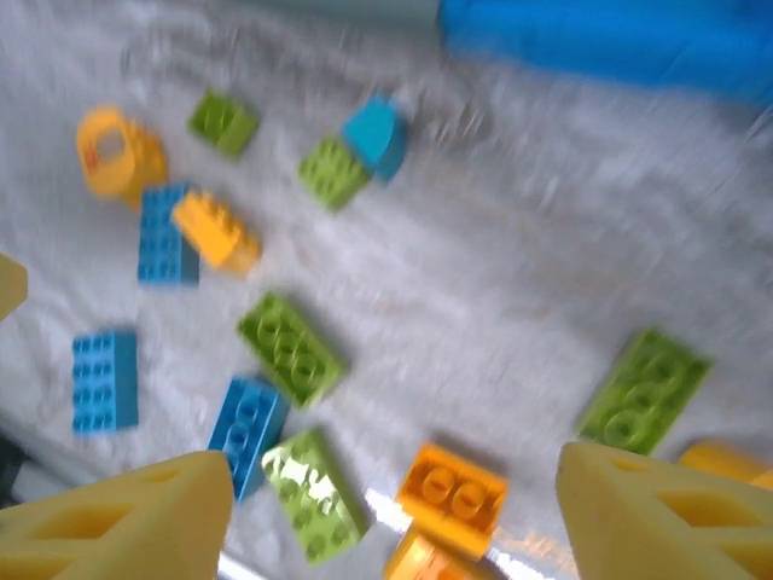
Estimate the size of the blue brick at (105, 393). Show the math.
True span ≈ 6.2 cm
Endpoints: (105, 331), (105, 430)
Span in the image = 430 - 331 = 99 px
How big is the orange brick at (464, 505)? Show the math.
True span ≈ 4.6 cm
Endpoints: (407, 477), (496, 521)
Span in the image = sqrt((496 - 407)^2 + (521 - 477)^2) = 99 px
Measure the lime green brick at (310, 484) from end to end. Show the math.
True span ≈ 6.3 cm
Endpoints: (288, 440), (344, 550)
Span in the image = sqrt((344 - 288)^2 + (550 - 440)^2) = 123 px
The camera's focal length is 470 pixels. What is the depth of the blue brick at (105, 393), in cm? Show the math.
Distance = focal length * true span / span in the image = 470 * 6.2 / 99 = 29.4 cm
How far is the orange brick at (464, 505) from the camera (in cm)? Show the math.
Distance = focal length * true span / span in the image = 470 * 4.6 / 99 = 21.8 cm
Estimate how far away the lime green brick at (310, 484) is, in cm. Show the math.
Distance = focal length * true span / span in the image = 470 * 6.3 / 123 = 24.1 cm
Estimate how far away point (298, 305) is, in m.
0.289
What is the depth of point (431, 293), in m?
0.270
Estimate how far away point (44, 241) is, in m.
0.345
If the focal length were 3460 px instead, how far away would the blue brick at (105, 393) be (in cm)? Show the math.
Distance = focal length * true span / span in the image = 3460 * 6.2 / 99 = 216.7 cm
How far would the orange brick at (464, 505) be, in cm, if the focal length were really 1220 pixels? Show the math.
Distance = focal length * true span / span in the image = 1220 * 4.6 / 99 = 56.7 cm
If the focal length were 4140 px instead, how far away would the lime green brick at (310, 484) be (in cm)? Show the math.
Distance = focal length * true span / span in the image = 4140 * 6.3 / 123 = 212.0 cm
